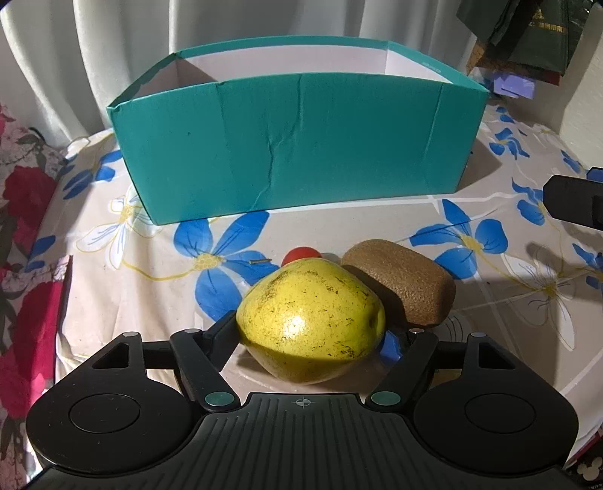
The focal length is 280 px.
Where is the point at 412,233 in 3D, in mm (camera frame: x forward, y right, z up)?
(212, 88, 12)

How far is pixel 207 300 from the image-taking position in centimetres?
17.2

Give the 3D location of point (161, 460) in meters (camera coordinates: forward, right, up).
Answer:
(0.038, -0.027, -0.041)

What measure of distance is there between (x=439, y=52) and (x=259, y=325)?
0.69 meters

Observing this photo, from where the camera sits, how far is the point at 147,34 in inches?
10.80

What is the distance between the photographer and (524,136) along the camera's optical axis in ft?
1.25

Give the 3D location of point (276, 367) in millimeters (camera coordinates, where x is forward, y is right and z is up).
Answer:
(110, -10, -49)

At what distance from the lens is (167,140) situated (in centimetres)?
15.9

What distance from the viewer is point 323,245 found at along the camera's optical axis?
0.20 meters

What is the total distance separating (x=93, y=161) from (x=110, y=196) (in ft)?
0.39

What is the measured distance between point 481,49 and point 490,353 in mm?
518

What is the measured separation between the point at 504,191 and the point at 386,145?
0.18 meters

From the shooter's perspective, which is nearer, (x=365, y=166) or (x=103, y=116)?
(x=365, y=166)

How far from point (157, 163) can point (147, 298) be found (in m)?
0.09

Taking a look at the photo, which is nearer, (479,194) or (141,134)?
(141,134)

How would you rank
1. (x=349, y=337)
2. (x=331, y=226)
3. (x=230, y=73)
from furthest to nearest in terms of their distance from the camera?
(x=230, y=73) > (x=331, y=226) > (x=349, y=337)

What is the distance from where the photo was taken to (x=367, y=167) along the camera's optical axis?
0.679 ft

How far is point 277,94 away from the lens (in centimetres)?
15.1

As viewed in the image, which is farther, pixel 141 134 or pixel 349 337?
pixel 141 134

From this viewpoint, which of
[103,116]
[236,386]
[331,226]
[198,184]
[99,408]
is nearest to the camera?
[99,408]

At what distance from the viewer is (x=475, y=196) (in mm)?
246

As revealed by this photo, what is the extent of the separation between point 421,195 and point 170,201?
0.710 ft

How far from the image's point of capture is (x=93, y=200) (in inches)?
9.57
